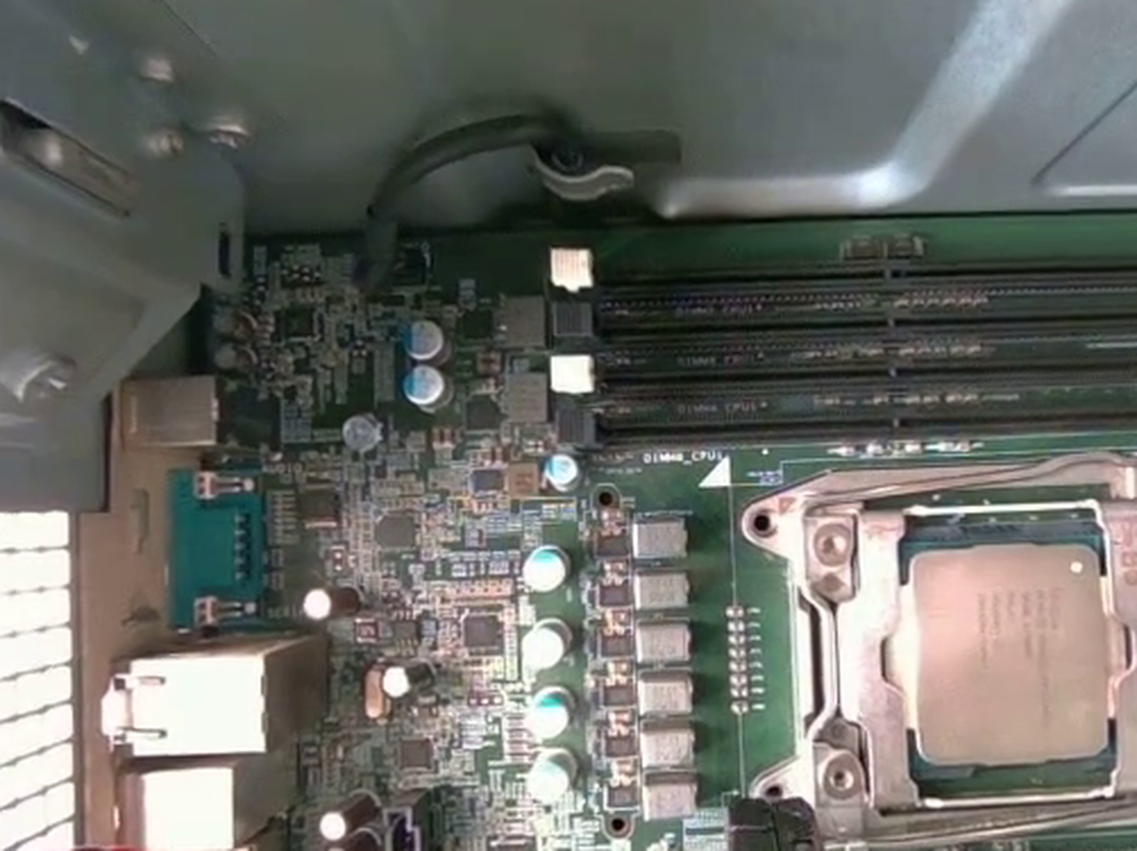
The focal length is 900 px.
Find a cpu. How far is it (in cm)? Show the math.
Position in the image: (1015, 650)
Endpoints: (886, 654), (1108, 654)
Size in pixels = 1108 - 886 = 222 px
Physical size ≈ 4.5 cm
Distance = focal length * physical size / size in pixels = 900 * 4.5 / 222 = 18.2 cm
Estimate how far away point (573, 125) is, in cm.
15.3
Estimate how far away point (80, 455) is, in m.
0.147
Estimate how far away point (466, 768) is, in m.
0.182
